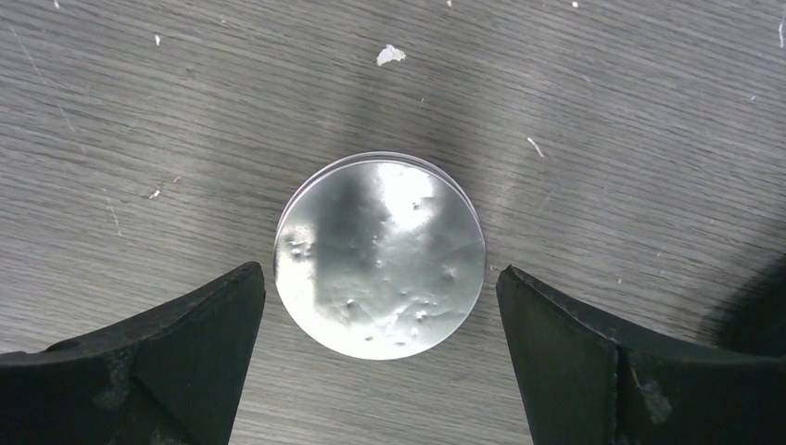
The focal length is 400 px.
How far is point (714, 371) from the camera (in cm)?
5.2
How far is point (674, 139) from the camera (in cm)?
15.5
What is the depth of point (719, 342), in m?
0.178
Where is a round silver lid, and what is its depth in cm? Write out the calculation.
Location: (380, 257)
Endpoints: (274, 255), (486, 255)
Apparent span = 486 - 274 = 212 px
Physical span ≈ 7.3 cm
Depth = focal length × physical span / apparent span = 400 × 7.3 / 212 = 13.8 cm
